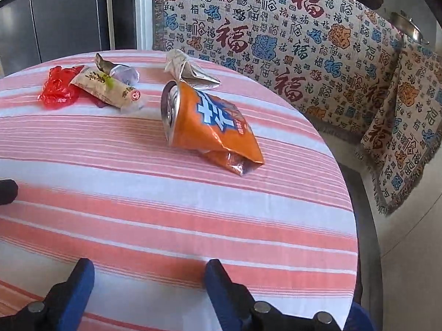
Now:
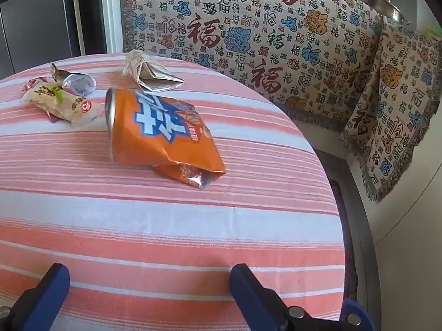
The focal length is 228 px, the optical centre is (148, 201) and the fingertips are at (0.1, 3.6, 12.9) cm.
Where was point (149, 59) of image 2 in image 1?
[189, 59]
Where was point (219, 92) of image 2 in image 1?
[249, 96]
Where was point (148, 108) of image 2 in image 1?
[206, 101]
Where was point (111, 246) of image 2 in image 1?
[165, 216]
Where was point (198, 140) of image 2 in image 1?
[244, 134]
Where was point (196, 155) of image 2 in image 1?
[242, 146]
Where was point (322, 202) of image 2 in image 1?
[339, 198]
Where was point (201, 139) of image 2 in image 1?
[245, 133]
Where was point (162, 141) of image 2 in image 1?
[217, 130]
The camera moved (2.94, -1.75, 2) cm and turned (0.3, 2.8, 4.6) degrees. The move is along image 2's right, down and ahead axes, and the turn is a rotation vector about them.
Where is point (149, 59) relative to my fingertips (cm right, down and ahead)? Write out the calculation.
Same point in image 1: (189, 59)
Lens distortion: too large to triangulate
Depth ≈ 26.3 cm
Right of the camera ≈ 0.2 cm
Down from the camera ≈ -19.1 cm
From the fingertips = (right, down, depth) − fingertips = (0.2, -19.1, 26.3) − (0.1, 3.6, 12.9) = (0.1, -22.7, 13.4) cm
If I closed now, would that point be between the fingertips? no
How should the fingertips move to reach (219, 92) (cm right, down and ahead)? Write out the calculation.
Same point in image 1: (249, 96)
Lens distortion: too large to triangulate
Depth ≈ 28.7 cm
Right of the camera ≈ 10.1 cm
Down from the camera ≈ -15.6 cm
From the fingertips = (right, down, depth) − fingertips = (10.1, -15.6, 28.7) − (0.1, 3.6, 12.9) = (10.0, -19.2, 15.8) cm
If I closed now, would that point be between the fingertips? no
